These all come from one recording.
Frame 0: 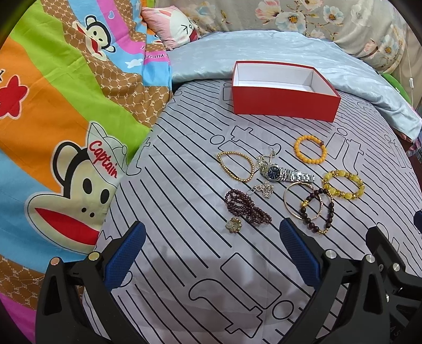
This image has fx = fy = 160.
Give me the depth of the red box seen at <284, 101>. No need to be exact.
27 cm.
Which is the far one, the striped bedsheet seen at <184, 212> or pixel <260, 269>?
The striped bedsheet seen at <184, 212>.
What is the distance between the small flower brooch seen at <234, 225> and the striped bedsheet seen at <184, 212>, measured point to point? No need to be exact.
7 cm.
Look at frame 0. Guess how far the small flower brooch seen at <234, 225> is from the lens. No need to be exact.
19 cm.
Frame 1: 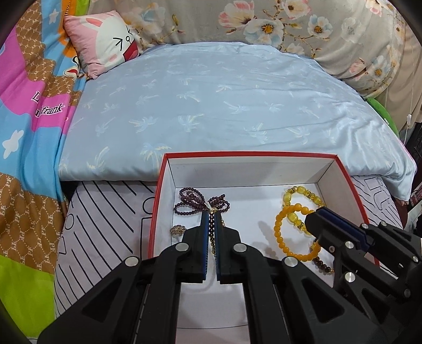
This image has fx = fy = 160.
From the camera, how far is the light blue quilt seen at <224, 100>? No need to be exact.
30 cm.
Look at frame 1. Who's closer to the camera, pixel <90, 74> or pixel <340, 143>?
Pixel <340, 143>.
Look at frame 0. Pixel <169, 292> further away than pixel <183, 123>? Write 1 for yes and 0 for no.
0
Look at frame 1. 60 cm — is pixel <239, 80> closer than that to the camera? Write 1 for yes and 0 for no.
1
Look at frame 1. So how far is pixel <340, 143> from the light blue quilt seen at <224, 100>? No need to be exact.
25 cm.
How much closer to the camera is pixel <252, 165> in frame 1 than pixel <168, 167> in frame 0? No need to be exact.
8 cm.
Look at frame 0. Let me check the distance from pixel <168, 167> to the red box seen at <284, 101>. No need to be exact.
25 cm.
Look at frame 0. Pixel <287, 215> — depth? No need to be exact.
19 cm.
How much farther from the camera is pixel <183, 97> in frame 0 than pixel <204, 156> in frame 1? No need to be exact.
23 cm.
